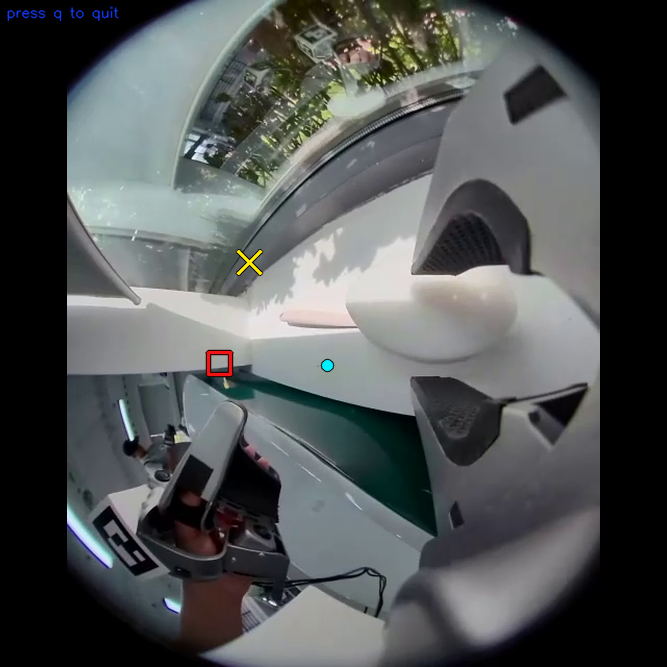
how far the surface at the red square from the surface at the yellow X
29.3 cm.

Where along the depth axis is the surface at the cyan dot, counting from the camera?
24.2 cm.

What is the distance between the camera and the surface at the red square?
39.0 cm.

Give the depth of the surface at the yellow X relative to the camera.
36.3 cm.

